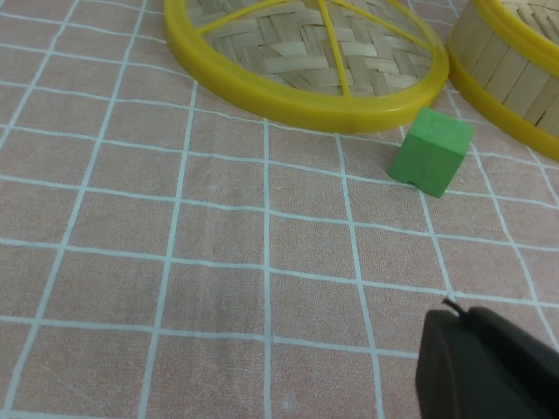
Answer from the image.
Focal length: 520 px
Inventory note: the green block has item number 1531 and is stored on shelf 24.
Input: distance from camera to the cube at column 431, row 153?
Output: 31.1 cm.
Input: Quick one: depth of the point at column 308, row 99?
Output: 34.2 cm.
Input: Compute the depth of the surface at column 478, row 191 in camera coordinates.
Output: 34.0 cm.
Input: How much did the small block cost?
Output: The photo gives no way to tell what the block cost.
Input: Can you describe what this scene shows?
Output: A brownish-pink surface with a grid of pale blue lines fills most of the view, with a small green block resting on it. Two woven items with yellow rims sit along the top, one lying flat and the other partly cut off at the right. A dark part of the gripper shows in the bottom right corner.
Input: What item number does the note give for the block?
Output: Item number 1531.
Input: Who's closer to the camera, the surface at column 275, row 326 or the surface at column 456, row 198?
Output: The surface at column 275, row 326.
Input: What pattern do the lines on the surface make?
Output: They form a grid of rough squares or rectangles.
